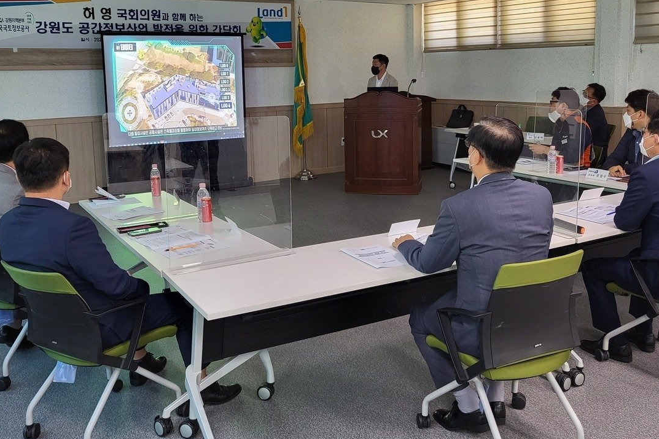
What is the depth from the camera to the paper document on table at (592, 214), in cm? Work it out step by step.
Opposite edges: (562, 213), (615, 209)
True size across the view ≈ 31.4 cm
Size in the image = √((615 - 562)² + (213 - 209)²) = 53 px
Focal length ≈ 630 px
Depth = focal length × true size / size in the image = 630 × 31.4 / 53 = 373.2 cm
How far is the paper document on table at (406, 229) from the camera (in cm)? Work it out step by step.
Opposite edges: (388, 232), (417, 227)
True size across the view ≈ 14.8 cm
Size in the image = √((417 - 388)² + (232 - 227)²) = 29 px
Depth = focal length × true size / size in the image = 630 × 14.8 / 29 = 321.5 cm
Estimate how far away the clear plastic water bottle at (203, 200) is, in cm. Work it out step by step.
Opposite edges: (202, 182), (205, 222)
True size across the view ≈ 21.8 cm
Size in the image = √((205 - 202)² + (222 - 182)²) = 40 px
Depth = focal length × true size / size in the image = 630 × 21.8 / 40 = 343.4 cm
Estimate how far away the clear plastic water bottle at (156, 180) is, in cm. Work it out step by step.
Opposite edges: (155, 163), (156, 196)
True size across the view ≈ 22.3 cm
Size in the image = √((156 - 155)² + (196 - 163)²) = 33 px
Depth = focal length × true size / size in the image = 630 × 22.3 / 33 = 425.7 cm
